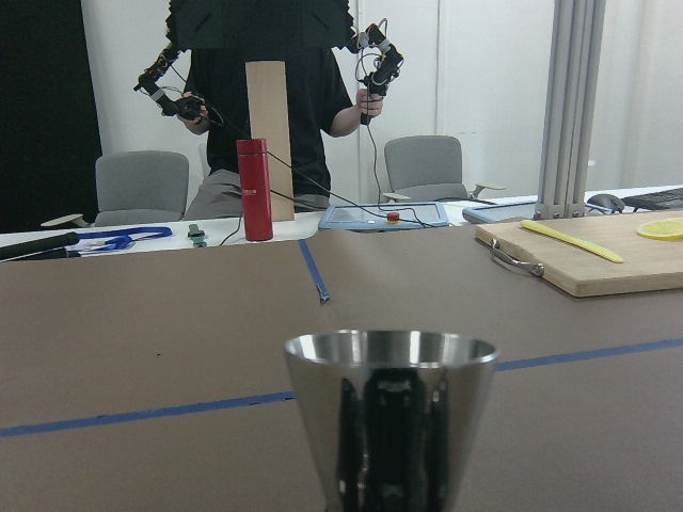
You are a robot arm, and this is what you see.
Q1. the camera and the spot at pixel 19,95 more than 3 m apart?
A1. No

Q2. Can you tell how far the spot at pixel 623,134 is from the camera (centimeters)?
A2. 255.9 cm

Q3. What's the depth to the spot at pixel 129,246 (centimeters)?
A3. 112.1 cm

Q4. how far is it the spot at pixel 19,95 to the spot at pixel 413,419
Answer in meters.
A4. 2.492 m

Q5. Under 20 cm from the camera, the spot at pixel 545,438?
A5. No

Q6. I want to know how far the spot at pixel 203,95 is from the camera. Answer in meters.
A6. 1.627 m

